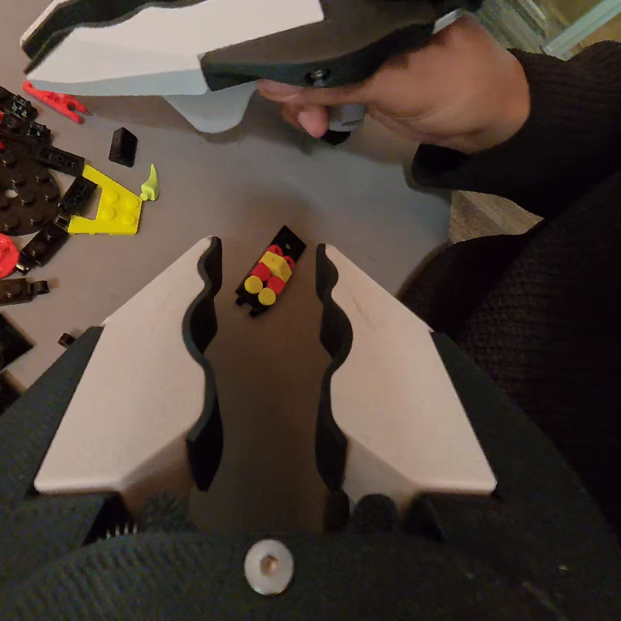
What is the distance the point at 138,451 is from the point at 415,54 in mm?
169

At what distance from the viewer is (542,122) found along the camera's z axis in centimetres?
21.6

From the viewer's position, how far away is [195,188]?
185 mm

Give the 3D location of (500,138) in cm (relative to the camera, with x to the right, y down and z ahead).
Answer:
(9.8, -9.1, 21.7)

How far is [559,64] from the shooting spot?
216 millimetres

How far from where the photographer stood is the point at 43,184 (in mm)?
142

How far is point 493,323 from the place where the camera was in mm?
204

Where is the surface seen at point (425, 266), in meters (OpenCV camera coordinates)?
(0.073, -0.031, 0.271)

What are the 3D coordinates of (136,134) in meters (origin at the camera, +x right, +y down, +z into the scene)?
(-0.079, -0.081, 0.174)

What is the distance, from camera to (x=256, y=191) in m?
0.207

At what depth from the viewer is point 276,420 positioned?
177 mm

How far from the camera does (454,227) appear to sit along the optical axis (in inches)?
12.42

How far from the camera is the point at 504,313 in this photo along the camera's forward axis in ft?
0.666

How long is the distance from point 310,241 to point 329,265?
10.1 cm
